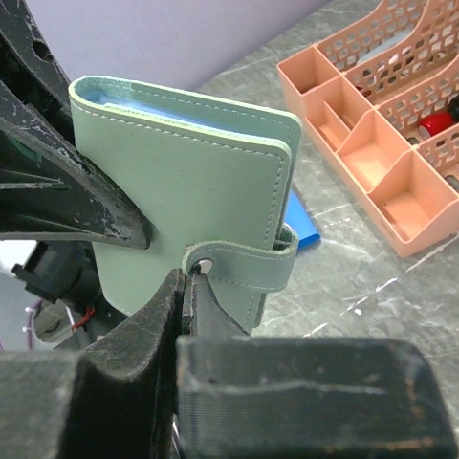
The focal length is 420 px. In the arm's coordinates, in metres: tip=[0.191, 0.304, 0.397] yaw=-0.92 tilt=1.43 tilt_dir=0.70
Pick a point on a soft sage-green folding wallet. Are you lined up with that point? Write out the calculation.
Soft sage-green folding wallet: pixel (194, 181)
Spot straight below the gripper: (308, 417)
Gap right in the image ≈ 0.012 m (measured parallel to the ground, though from here the point appears left of the landing spot)
Gap up in the image ≈ 0.020 m
Image right, in the arm's axes = (cos(yaw), sin(yaw)) = (cos(-0.92), sin(-0.92)) = (0.606, -0.796)
Image up, in the arm's axes = (-sin(yaw), cos(yaw)) = (0.796, 0.606)
Move = gap right × image right + gap up × image up = 0.012 × (0.606, -0.796) + 0.020 × (0.796, 0.606) = (0.023, 0.003) m
New position = tip + move = (0.191, 0.304) + (0.023, 0.003) = (0.214, 0.307) m
Distance to move = √(0.023² + 0.003²) = 0.023 m
Lined up (within 0.02 m)? 0.023 ≥ 0.02, so no
